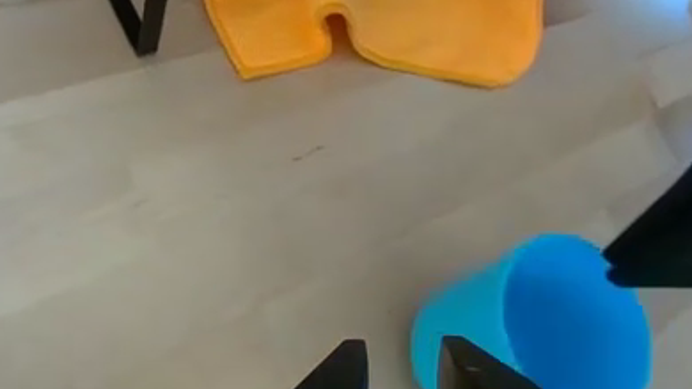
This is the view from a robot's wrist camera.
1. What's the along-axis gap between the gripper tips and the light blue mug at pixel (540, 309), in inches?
6.9
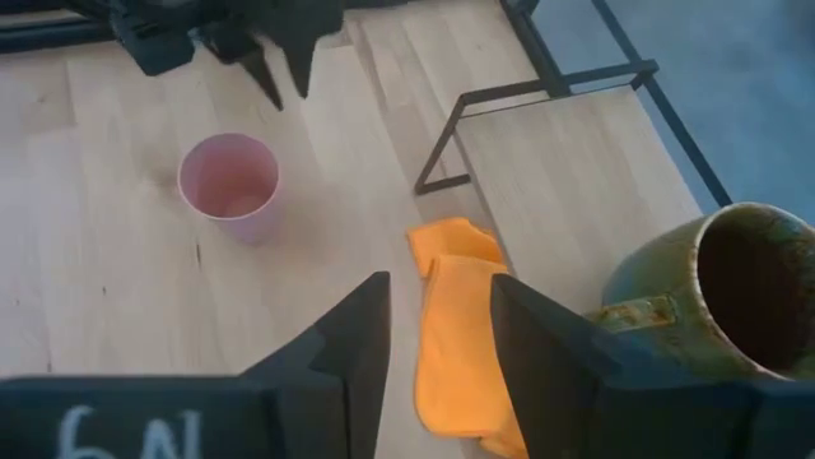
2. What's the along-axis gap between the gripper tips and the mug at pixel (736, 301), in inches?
6.0
